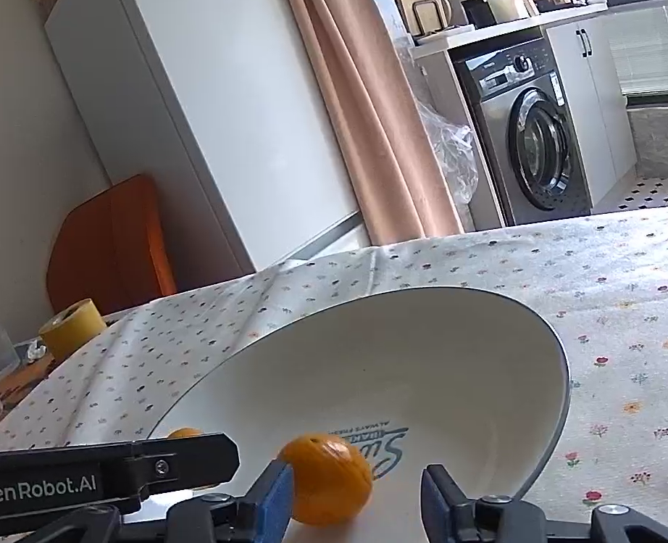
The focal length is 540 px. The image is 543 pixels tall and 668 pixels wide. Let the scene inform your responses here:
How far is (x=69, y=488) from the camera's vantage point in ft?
0.39

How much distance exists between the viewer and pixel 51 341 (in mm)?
582

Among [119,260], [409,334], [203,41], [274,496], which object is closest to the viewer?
[274,496]

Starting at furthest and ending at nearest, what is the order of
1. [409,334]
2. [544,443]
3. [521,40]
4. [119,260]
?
[521,40] → [119,260] → [409,334] → [544,443]

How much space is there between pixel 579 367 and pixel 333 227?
1.02m

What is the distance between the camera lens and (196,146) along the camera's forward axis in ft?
3.37

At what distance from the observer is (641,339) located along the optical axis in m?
0.24

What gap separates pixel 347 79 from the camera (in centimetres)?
119.9

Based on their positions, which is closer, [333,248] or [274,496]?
[274,496]

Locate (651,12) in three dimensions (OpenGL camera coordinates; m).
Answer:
(1.479, 1.301, -2.049)

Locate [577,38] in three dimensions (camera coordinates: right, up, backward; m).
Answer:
(1.003, 1.023, -1.978)

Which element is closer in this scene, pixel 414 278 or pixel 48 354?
pixel 414 278

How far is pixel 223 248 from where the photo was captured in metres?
1.12

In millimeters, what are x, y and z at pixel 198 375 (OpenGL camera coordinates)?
(-105, -79, -403)

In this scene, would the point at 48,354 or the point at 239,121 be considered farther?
the point at 239,121

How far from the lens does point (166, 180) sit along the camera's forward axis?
1172mm

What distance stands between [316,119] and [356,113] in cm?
9.5

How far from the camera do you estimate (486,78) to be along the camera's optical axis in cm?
157.1

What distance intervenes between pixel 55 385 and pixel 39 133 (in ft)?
3.49

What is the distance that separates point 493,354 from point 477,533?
16.2 centimetres

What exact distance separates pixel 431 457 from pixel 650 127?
2623 millimetres

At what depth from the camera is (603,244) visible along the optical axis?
13.82 inches

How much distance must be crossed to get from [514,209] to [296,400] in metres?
1.52
